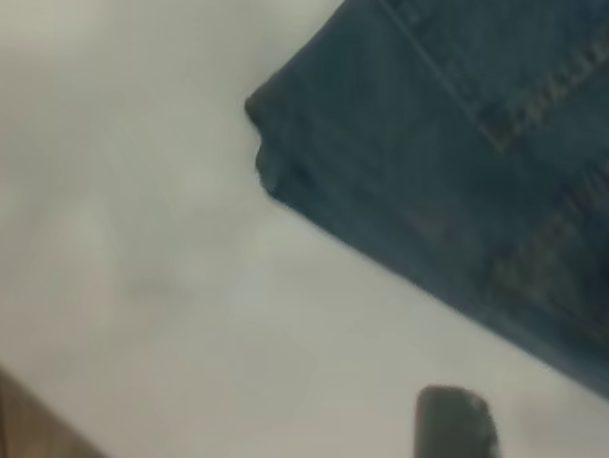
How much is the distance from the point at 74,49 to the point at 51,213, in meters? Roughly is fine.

0.08

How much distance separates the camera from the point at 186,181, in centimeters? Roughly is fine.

52

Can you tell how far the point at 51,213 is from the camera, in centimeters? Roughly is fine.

53

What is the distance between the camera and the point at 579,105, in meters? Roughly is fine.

0.47

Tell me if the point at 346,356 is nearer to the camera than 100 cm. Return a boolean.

True

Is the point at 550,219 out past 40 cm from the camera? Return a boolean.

True

